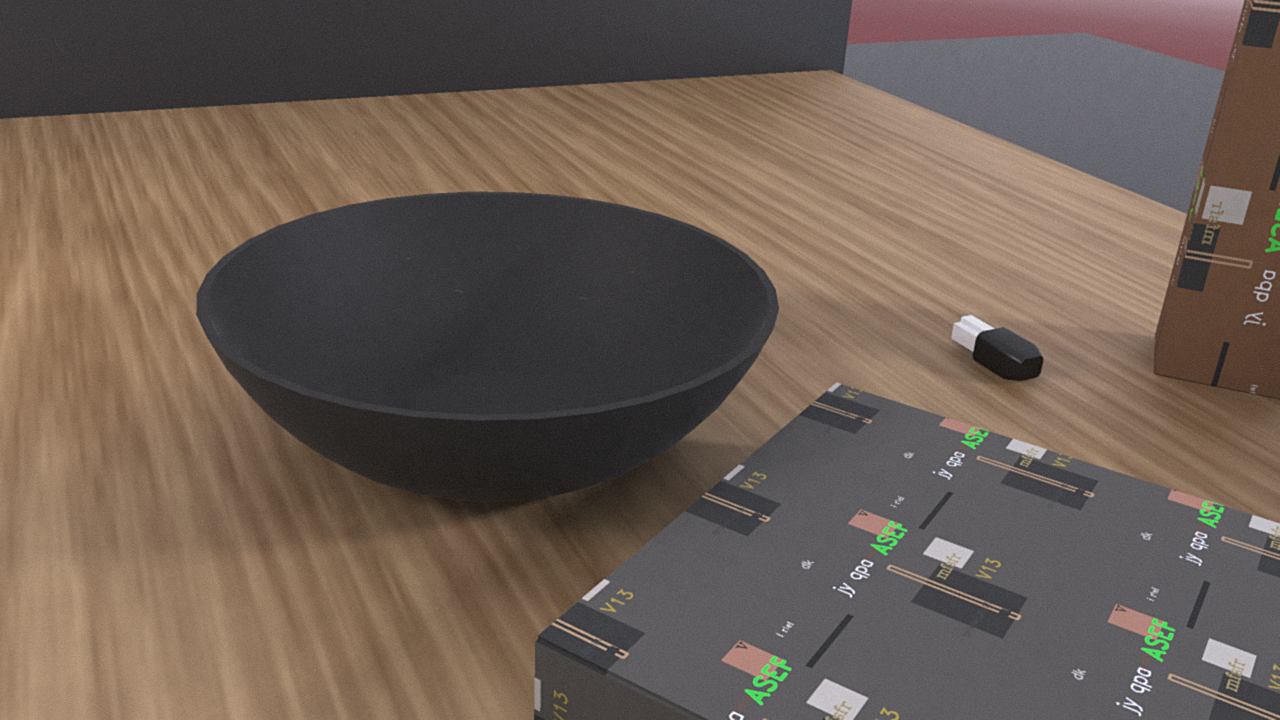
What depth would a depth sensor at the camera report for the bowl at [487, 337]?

~43.5 centimetres

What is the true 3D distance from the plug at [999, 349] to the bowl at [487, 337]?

~19.1 centimetres

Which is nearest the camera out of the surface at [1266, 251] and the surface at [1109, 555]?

the surface at [1109, 555]

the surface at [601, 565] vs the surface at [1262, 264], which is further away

the surface at [1262, 264]

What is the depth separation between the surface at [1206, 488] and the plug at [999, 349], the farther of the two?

~6.1 centimetres

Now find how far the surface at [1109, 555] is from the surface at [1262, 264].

~18.3 centimetres

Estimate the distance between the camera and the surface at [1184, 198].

~357.9 centimetres

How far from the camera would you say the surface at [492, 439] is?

~29.6 centimetres

